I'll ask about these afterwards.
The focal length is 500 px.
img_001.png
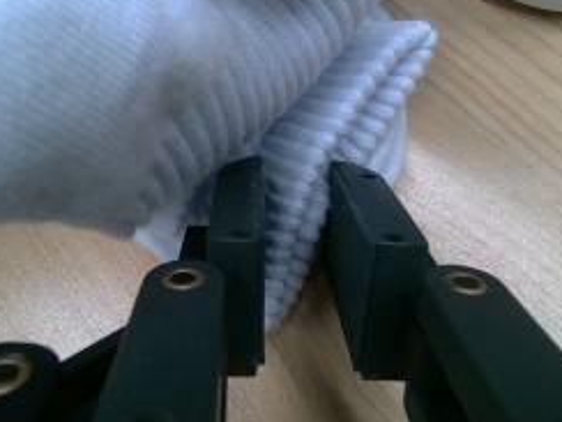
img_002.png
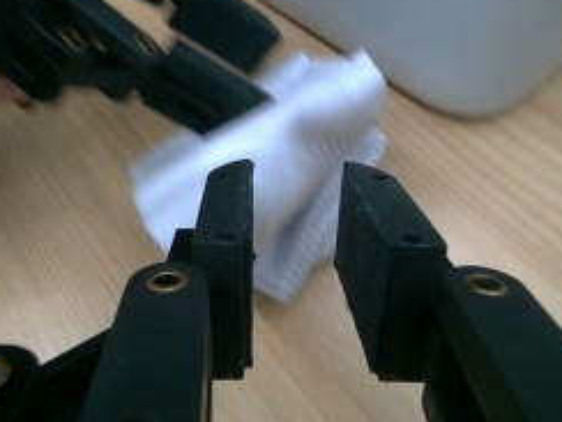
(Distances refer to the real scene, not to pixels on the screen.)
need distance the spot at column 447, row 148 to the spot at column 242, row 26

10.2 centimeters

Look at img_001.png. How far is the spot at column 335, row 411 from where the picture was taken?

10.2 centimeters

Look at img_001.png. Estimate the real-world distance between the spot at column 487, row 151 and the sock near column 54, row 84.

10.0 centimeters

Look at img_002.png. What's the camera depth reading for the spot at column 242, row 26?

18.0 centimeters

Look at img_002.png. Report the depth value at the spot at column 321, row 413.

16.5 centimeters

